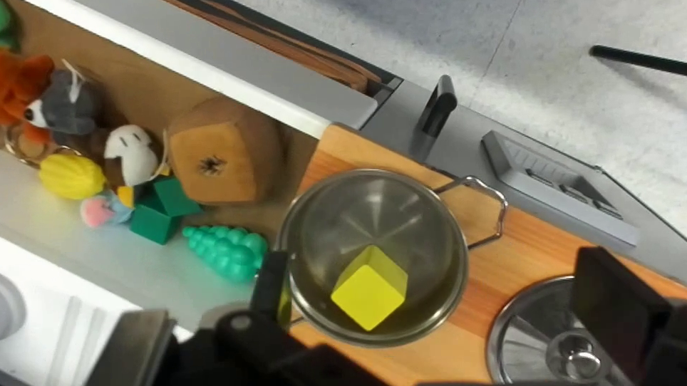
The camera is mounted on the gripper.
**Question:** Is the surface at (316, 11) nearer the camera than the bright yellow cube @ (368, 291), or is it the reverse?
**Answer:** the bright yellow cube @ (368, 291)

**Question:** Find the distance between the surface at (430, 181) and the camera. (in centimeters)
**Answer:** about 28.1 centimeters

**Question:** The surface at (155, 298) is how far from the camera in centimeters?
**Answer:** about 35.7 centimeters

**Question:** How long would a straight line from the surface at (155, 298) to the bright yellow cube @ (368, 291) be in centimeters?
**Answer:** about 16.5 centimeters

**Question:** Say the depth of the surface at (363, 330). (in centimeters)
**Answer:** about 29.2 centimeters

